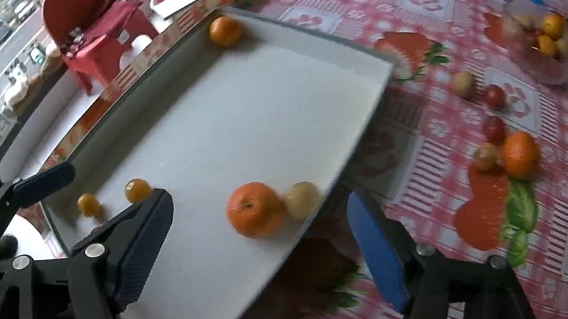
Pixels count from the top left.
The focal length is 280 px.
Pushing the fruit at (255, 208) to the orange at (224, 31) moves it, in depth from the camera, farther
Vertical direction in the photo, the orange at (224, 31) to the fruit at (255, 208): down.
